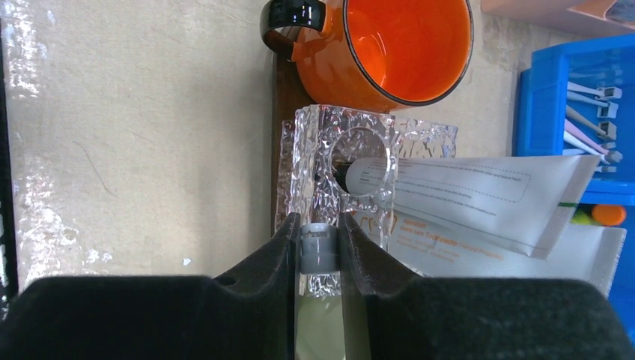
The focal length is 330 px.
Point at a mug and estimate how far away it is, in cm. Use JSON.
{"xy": [380, 52], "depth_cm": 25.5}
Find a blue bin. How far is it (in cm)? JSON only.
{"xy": [594, 63], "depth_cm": 35.6}
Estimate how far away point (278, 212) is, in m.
0.243
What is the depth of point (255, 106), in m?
0.255
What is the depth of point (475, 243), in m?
0.151
